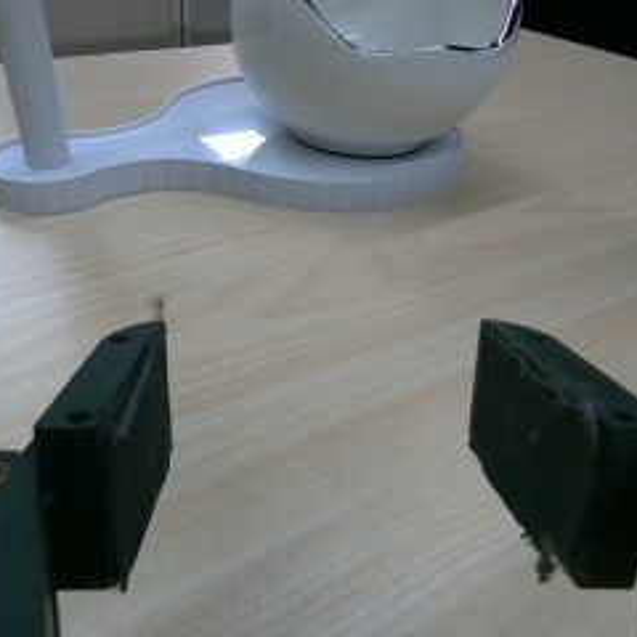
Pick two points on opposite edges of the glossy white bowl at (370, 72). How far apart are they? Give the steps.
True size: about 11.3 cm
Edge pixels: (245, 78), (497, 78)
Size in pixels = 497 - 245 = 252 px
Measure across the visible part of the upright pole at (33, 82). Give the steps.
True size: about 2.0 cm
Edge pixels: (8, 87), (55, 79)
Size in pixels = sqrt((55 - 8)^2 + (87 - 79)^2) = 48 px
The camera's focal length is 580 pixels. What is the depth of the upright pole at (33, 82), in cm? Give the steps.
Depth = focal length * true size / size in pixels = 580 * 2.0 / 48 = 24.2 cm
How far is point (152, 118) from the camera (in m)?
0.307
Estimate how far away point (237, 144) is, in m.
0.287
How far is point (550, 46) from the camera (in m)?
0.589
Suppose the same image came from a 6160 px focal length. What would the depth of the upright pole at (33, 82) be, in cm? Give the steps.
Depth = focal length * true size / size in pixels = 6160 * 2.0 / 48 = 256.7 cm
